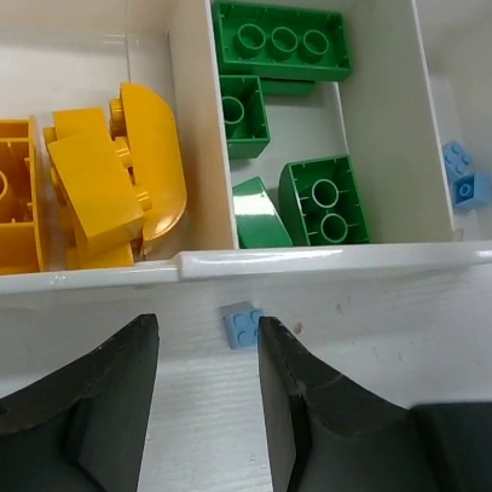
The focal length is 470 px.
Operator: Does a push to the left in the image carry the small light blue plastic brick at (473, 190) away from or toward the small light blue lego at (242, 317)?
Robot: toward
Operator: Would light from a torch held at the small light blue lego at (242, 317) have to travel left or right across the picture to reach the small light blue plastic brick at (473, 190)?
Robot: right
